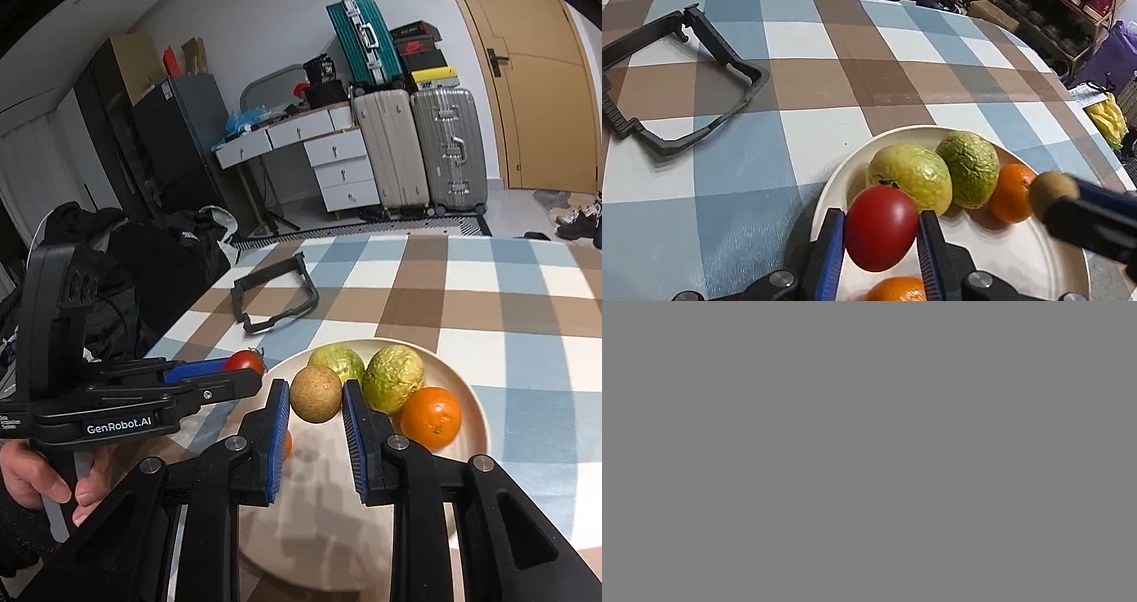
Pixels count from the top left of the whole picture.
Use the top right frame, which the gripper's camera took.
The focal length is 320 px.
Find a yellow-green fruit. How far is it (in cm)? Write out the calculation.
Location: (916, 176)
Opposite edges: (874, 155), (952, 192)
Apparent size = √((952 - 874)² + (192 - 155)²) = 86 px
True size ≈ 4.9 cm
Depth = focal length · true size / apparent size = 320 · 4.9 / 86 = 18.2 cm
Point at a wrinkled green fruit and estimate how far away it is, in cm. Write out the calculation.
Location: (967, 160)
Opposite edges: (960, 131), (984, 204)
Apparent size = √((984 - 960)² + (204 - 131)²) = 77 px
True size ≈ 5.1 cm
Depth = focal length · true size / apparent size = 320 · 5.1 / 77 = 21.2 cm
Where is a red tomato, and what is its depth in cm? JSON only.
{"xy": [881, 234], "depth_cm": 11.0}
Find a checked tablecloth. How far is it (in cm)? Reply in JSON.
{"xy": [681, 200], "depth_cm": 15.9}
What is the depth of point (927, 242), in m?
0.102
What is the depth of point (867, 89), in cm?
27.8
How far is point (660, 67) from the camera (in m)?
0.216
